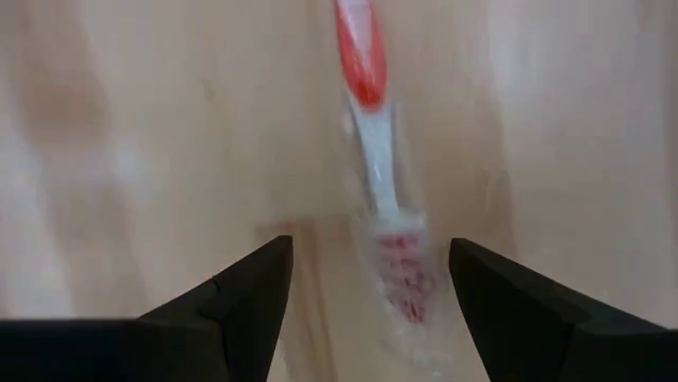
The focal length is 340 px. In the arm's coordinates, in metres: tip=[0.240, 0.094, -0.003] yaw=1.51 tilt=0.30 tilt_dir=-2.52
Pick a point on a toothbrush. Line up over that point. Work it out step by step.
Toothbrush: at (406, 271)
Going straight down, the gripper lands at: (375, 243)
Offset right in the image ≈ 0.011 m
Offset up in the image ≈ -0.009 m
Image right, in the arm's axes = (cos(yaw), sin(yaw)) = (cos(1.51), sin(1.51)) = (0.061, 0.998)
Image up, in the arm's axes = (-sin(yaw), cos(yaw)) = (-0.998, 0.061)
Move = offset right × image right + offset up × image up = 0.011 × (0.061, 0.998) + (-0.009) × (-0.998, 0.061) = (0.010, 0.010) m
Goal = tip + move = (0.240, 0.094) + (0.010, 0.010) = (0.250, 0.104) m
Length of the move = √(0.010² + 0.010²) = 0.014 m
Lined up already (within 0.02 m)? 0.014 < 0.02, so yes
